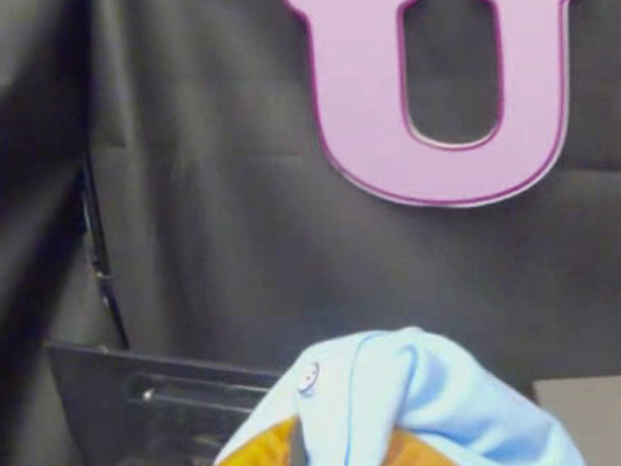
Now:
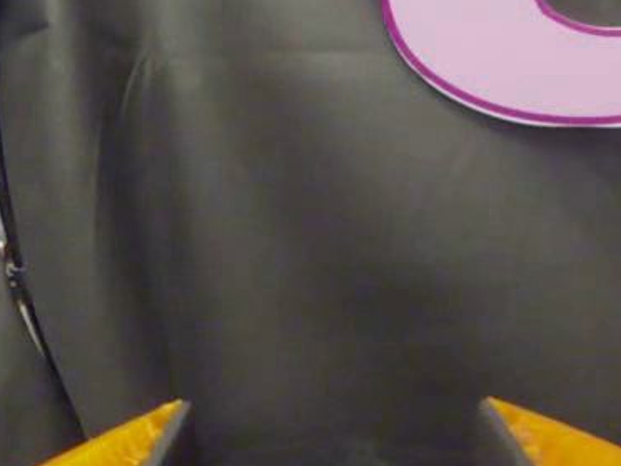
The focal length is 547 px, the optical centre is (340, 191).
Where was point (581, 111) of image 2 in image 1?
[435, 196]
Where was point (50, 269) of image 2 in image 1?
[128, 279]
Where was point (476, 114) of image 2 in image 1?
[376, 197]
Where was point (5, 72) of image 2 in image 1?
[98, 163]
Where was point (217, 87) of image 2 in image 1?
[226, 176]
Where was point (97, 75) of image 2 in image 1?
[156, 170]
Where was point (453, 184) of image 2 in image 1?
[360, 237]
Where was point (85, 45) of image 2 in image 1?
[148, 153]
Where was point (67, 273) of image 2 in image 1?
[138, 281]
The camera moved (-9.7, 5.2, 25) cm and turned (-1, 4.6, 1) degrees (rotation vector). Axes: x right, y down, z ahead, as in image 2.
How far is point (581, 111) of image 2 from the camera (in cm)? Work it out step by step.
Same point in image 1: (435, 196)
Lens distortion: too large to triangulate
Depth by eye ≈ 31.5 cm
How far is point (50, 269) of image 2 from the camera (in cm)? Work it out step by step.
Same point in image 1: (128, 279)
Lens distortion: too large to triangulate
Depth by eye ≈ 33.0 cm
